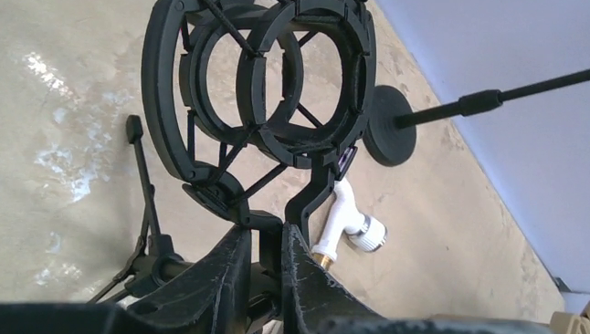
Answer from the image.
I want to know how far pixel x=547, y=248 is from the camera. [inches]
Around 33.1 inches.
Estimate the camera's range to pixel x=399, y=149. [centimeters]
Around 52.7 centimeters.
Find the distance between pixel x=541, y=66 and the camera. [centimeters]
Around 56.1 centimeters.
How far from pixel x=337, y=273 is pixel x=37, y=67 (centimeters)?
Around 34.2 centimeters.
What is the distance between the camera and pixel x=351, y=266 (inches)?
Around 17.9 inches.
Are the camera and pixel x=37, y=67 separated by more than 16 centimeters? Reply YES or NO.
YES.
